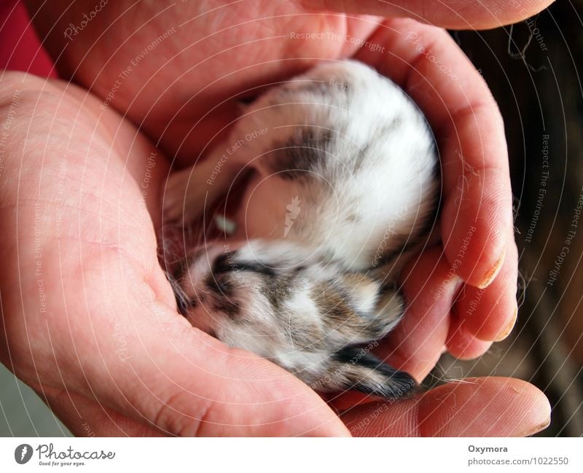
Query: Work out how far the newborn bunny is from the camera's viewpoint.
Result: Around 21.4 centimetres.
